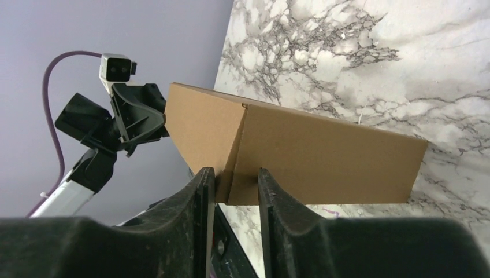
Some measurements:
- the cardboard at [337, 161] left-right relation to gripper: right
